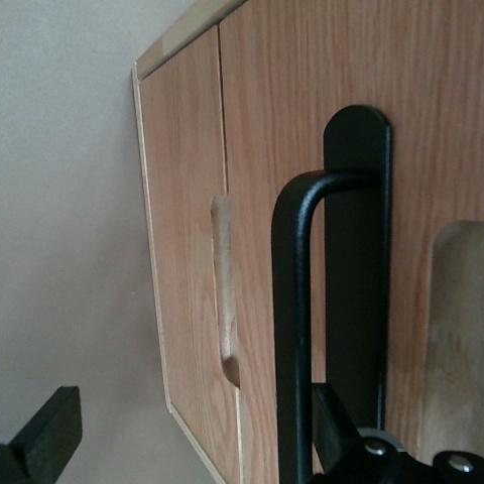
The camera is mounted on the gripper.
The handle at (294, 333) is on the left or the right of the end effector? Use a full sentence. Aligning the TCP with the handle at (294, 333) requires a shift to the right.
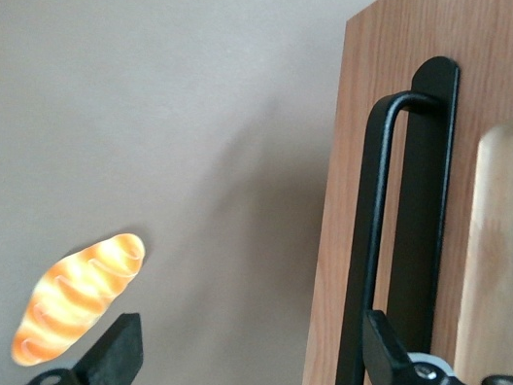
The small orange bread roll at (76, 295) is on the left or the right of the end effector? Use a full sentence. Aligning the TCP with the small orange bread roll at (76, 295) requires a shift to the left.
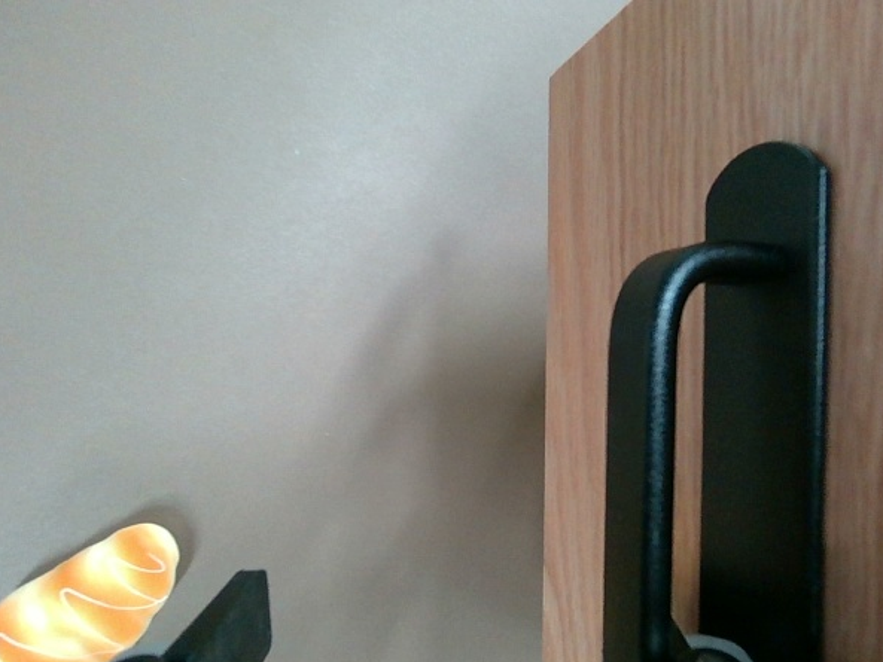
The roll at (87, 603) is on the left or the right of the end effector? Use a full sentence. Aligning the TCP with the roll at (87, 603) requires a shift to the left.
